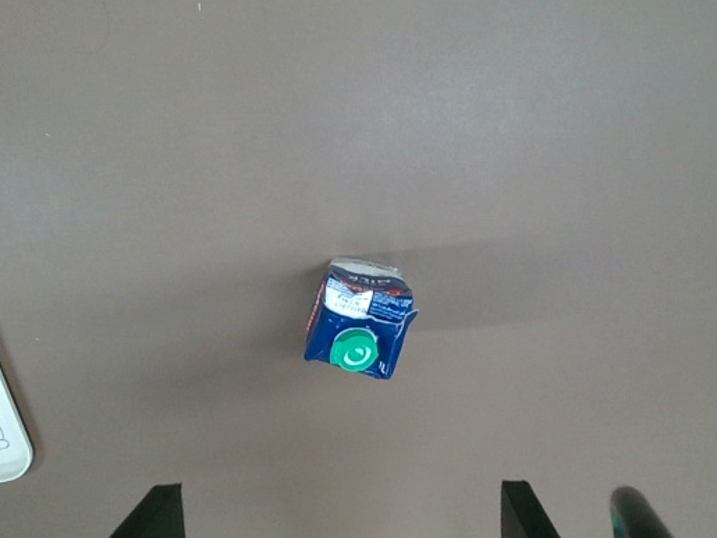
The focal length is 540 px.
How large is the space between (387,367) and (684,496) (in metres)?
0.46

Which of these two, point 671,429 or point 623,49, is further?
point 671,429

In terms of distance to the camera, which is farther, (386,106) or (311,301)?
(311,301)

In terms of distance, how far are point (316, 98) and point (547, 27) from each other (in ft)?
0.78

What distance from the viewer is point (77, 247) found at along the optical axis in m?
0.59

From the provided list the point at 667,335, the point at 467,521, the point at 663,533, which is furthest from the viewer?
the point at 467,521

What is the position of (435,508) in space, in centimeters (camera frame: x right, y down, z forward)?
(9.1, 28.5, 62.4)

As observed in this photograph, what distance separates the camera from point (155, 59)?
1.815ft

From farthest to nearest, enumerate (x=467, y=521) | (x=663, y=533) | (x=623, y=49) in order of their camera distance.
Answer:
(x=467, y=521) → (x=623, y=49) → (x=663, y=533)

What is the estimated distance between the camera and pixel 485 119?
0.55m

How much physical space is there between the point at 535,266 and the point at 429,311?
4.83 inches

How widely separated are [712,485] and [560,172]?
1.367 ft

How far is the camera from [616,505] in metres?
0.15

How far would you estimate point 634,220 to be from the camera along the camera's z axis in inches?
22.01

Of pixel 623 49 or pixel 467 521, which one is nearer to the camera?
pixel 623 49

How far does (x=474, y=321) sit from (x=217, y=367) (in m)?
0.29

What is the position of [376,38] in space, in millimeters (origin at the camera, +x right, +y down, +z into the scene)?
(18, -227, 541)

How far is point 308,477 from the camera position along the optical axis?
0.62m

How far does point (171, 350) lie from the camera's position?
23.75 inches

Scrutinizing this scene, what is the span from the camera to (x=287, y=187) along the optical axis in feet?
1.86

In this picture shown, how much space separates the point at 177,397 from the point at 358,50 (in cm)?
42.2

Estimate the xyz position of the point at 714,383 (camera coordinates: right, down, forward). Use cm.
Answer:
(40.3, 13.0, 58.5)

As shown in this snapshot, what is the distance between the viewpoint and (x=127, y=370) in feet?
2.00
